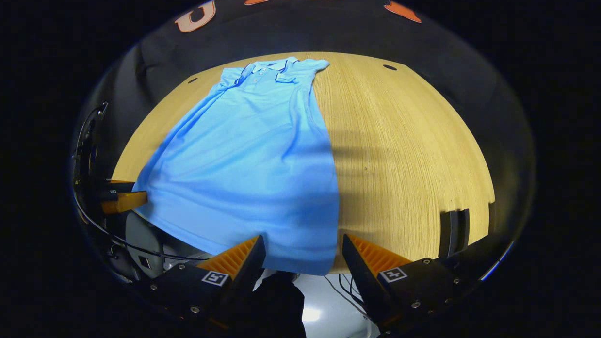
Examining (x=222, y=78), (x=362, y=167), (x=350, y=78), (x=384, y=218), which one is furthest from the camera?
(x=222, y=78)

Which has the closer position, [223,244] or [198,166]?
[223,244]

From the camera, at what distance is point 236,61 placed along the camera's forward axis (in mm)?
494

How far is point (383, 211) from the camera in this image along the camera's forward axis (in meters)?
0.147

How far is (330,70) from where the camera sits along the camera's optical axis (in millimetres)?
335

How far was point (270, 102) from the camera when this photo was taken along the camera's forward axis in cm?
26.3

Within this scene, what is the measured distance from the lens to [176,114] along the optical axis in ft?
1.009

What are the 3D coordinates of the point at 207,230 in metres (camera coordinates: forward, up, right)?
(0.143, -0.080, -0.107)

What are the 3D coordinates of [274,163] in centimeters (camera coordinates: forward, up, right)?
(18.3, 0.7, -3.1)

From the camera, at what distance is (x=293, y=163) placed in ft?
0.597

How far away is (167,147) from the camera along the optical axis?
0.727 ft

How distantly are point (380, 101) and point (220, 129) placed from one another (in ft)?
0.983

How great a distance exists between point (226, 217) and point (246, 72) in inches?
17.36

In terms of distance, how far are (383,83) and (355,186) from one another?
328mm

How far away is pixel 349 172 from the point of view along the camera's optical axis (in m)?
0.176

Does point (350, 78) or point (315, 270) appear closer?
point (315, 270)

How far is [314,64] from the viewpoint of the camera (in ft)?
1.148

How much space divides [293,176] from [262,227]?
7.2 cm

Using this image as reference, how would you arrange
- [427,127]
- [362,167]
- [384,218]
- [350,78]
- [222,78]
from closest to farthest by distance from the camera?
1. [384,218]
2. [362,167]
3. [427,127]
4. [350,78]
5. [222,78]

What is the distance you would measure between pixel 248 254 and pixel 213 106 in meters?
0.329

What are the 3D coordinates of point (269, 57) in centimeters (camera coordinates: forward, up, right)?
(45.8, 50.6, -12.1)

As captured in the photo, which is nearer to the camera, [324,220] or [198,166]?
[324,220]

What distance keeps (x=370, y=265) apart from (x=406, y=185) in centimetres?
12.7
